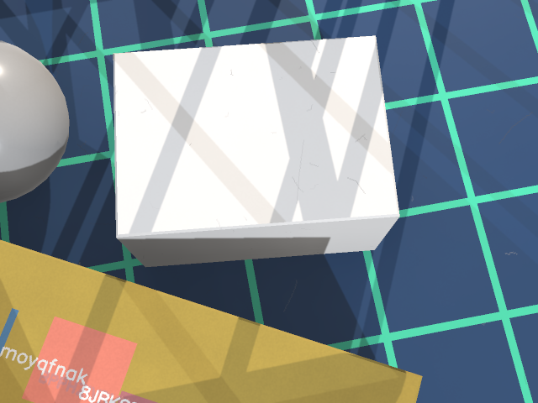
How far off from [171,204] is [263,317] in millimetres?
76

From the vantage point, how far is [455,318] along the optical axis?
287 mm

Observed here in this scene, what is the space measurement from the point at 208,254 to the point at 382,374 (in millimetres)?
93

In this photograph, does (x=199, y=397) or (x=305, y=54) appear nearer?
(x=199, y=397)

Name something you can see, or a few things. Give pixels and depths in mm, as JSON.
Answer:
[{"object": "box", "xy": [251, 151], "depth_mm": 244}]

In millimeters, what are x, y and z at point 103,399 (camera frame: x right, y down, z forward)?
(-52, 62, 212)

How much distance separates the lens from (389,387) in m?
0.213

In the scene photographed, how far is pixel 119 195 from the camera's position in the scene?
0.239m

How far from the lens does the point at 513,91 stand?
316 millimetres

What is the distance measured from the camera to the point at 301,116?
0.247 m

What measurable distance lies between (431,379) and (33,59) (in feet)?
0.681

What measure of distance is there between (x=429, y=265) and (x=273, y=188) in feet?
0.302

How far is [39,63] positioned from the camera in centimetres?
27.4

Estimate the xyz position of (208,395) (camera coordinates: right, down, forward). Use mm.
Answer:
(-19, 61, 213)

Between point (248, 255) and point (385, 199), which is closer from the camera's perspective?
point (385, 199)

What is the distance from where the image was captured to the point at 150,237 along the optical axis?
9.42 inches

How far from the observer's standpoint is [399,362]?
28.2cm
